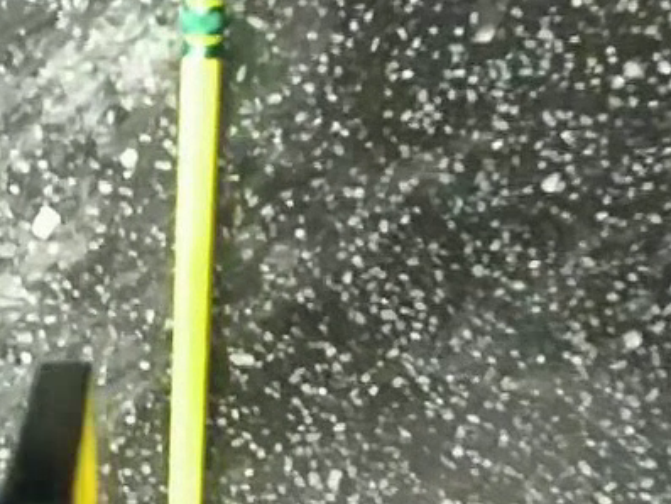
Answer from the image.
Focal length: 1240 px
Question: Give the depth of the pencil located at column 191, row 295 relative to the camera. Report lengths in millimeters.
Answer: It's roughly 248mm from the lens.

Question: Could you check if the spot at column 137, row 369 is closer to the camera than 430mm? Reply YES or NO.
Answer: YES

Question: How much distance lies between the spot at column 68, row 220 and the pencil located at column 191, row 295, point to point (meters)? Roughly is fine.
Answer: My estimate is 0.03m.

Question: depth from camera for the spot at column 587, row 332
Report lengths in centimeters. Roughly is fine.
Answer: The spot at column 587, row 332 sits about 27cm away.

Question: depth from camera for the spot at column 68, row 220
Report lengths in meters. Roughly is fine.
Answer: Roughly 0.24m from the viewpoint.

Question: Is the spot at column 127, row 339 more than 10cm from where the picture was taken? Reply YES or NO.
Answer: YES

